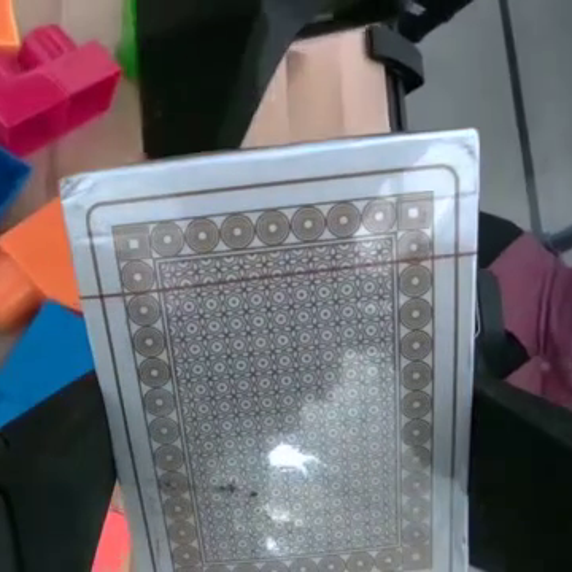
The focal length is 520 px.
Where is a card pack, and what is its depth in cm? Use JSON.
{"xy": [282, 340], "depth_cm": 8.2}
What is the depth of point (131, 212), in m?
0.075
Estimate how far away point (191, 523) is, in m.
0.092
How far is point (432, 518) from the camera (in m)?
0.091
